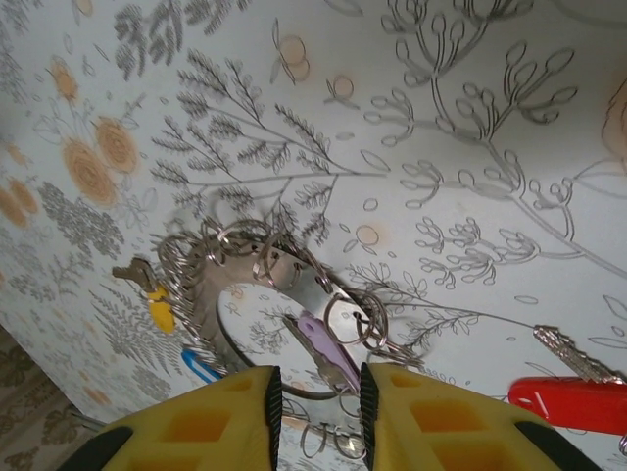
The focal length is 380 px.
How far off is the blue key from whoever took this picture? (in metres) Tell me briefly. Roughly 0.278 m from the viewpoint.
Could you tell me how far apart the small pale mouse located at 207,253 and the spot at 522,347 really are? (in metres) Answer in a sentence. I don't see the small pale mouse anywhere in the frame.
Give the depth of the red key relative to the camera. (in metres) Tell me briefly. 0.137 m.
